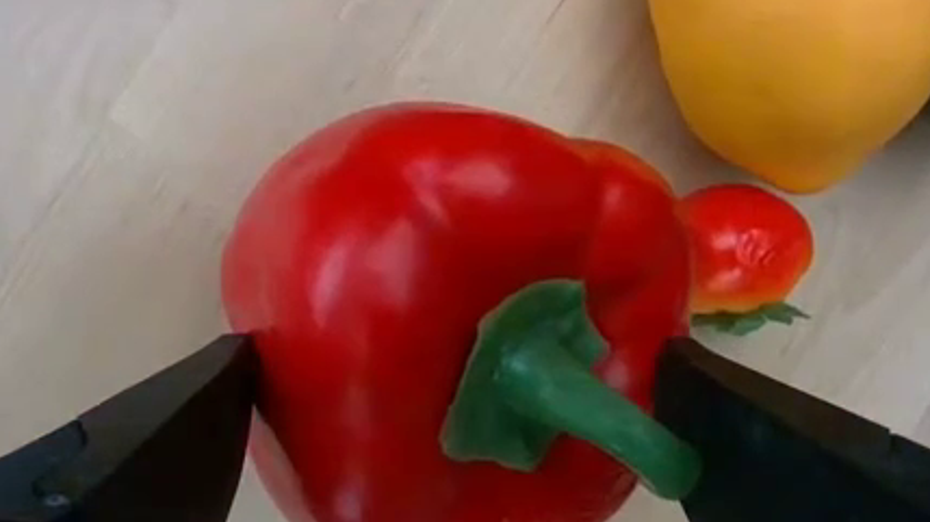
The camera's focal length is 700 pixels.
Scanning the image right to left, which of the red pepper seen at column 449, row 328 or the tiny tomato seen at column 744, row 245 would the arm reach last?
the red pepper
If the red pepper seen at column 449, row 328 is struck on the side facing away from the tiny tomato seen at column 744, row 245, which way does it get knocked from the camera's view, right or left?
right
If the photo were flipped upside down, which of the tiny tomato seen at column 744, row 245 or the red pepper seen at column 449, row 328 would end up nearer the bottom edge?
the tiny tomato
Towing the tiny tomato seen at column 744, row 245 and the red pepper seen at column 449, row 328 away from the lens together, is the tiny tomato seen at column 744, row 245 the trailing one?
no
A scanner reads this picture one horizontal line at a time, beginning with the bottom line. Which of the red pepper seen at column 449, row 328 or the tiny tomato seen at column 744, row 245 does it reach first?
the red pepper
